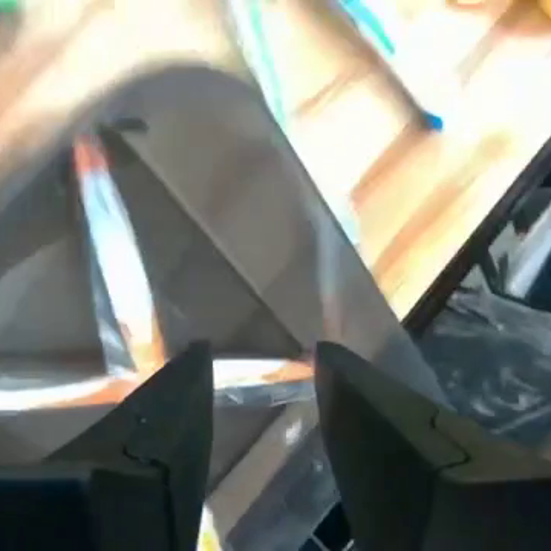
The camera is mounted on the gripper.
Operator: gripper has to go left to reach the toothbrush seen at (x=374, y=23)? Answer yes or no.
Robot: no
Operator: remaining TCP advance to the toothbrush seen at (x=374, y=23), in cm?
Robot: 13.3 centimetres
